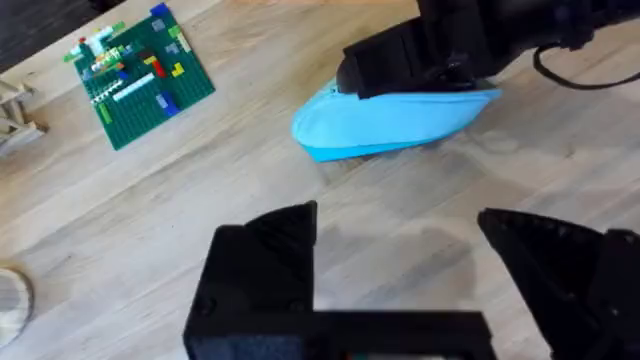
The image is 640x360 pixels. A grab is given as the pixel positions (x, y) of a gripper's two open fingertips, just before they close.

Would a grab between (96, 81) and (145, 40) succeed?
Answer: Yes

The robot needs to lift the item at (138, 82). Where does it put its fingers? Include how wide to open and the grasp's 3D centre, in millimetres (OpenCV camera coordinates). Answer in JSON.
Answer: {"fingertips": [[102, 88], [146, 40]], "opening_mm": 90, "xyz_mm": [-269, -167, 509]}

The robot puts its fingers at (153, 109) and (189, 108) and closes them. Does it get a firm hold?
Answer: Yes

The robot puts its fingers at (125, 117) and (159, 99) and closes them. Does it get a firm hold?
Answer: No

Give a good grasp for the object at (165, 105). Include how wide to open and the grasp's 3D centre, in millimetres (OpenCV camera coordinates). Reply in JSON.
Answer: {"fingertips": [[157, 113], [182, 98]], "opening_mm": 40, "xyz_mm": [-202, -107, 501]}

